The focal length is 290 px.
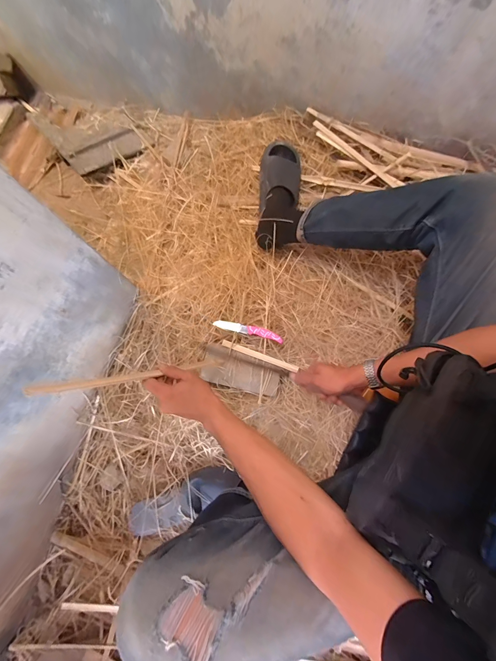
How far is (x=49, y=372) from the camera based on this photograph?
612mm

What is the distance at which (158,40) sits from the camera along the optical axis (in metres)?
0.869

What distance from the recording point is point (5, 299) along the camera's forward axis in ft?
1.582

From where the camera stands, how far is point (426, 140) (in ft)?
2.848

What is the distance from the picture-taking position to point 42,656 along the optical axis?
663mm

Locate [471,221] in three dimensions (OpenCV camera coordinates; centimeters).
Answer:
(36.9, -18.0, 47.8)

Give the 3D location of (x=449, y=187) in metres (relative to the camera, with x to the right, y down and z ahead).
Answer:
(0.354, -0.250, 0.508)

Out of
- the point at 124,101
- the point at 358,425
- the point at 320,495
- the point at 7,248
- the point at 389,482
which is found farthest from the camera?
the point at 124,101

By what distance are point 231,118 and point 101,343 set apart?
88.1 cm

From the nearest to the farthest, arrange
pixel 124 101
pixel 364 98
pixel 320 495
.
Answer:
1. pixel 320 495
2. pixel 364 98
3. pixel 124 101

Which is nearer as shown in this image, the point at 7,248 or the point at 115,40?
the point at 7,248

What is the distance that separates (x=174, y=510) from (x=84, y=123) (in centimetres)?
131.0

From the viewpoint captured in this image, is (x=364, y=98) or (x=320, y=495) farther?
(x=364, y=98)

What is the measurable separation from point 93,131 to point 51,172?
212 mm

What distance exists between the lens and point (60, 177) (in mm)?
1051

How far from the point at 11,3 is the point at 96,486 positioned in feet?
4.821

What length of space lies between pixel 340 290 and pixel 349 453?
445 mm

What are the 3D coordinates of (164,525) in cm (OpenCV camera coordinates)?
(-20.8, 48.5, 72.0)

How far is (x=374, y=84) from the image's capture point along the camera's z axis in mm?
793

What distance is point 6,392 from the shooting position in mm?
529

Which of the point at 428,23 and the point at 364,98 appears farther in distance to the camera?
the point at 364,98

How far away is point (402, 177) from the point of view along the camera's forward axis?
0.834 m
